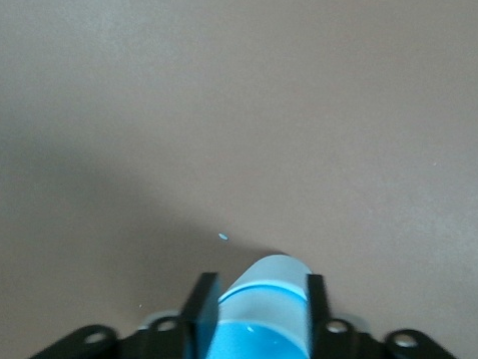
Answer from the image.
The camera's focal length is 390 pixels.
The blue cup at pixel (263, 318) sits 0.6 inches from the gripper's fingertips.
